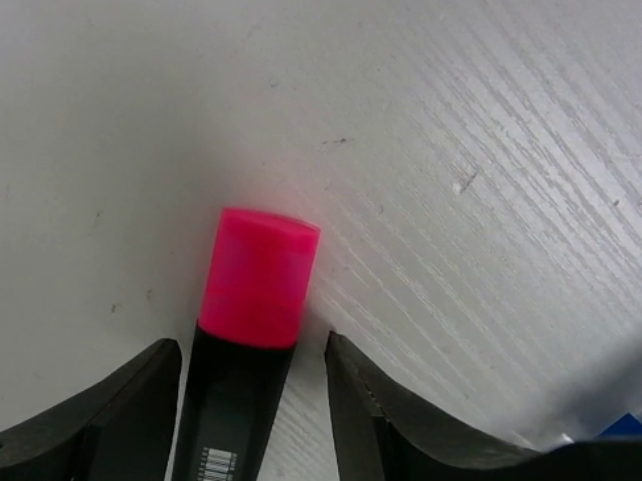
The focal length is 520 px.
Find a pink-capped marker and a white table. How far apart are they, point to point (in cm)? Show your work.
Pink-capped marker: pixel (242, 395), depth ≈ 14.1 cm
White table: pixel (44, 118), depth ≈ 13.9 cm
Gap in the image plane ≈ 9.1 cm
Depth gap = 14.1 - 13.9 = 0.2 cm
Total distance = √(gap in the image plane² + depth gap²) = √(9.1² + 0.2²) = 9.1 cm
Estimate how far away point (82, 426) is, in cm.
8.4
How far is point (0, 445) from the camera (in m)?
0.07
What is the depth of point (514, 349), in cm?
14.7
